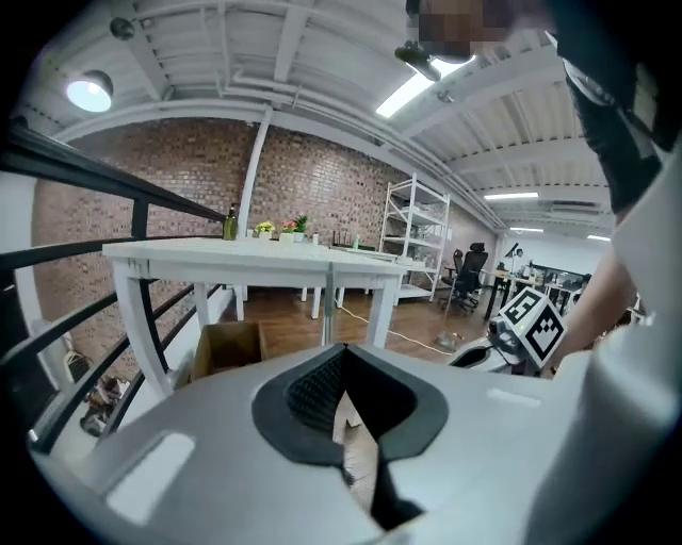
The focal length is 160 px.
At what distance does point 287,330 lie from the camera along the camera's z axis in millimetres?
1114

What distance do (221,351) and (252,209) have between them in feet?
6.332

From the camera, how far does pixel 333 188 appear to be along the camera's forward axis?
90.84 inches

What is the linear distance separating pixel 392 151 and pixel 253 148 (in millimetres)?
2321

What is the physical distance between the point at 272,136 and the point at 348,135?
1206 mm

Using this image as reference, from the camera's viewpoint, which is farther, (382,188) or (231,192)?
(382,188)

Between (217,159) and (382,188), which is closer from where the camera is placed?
(217,159)

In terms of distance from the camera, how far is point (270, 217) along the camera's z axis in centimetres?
203.4

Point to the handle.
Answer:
[327, 308]

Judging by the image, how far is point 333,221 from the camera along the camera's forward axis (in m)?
2.416

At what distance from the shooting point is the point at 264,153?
1799 mm

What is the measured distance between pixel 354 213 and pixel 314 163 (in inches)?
38.90

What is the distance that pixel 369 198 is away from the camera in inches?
101.86

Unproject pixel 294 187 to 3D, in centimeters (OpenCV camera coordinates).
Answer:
(-67.5, -117.1, 207.9)

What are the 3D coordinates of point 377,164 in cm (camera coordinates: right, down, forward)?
(62.8, -188.8, 252.1)

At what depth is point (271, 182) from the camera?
193.4cm

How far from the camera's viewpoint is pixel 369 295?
85.42 inches
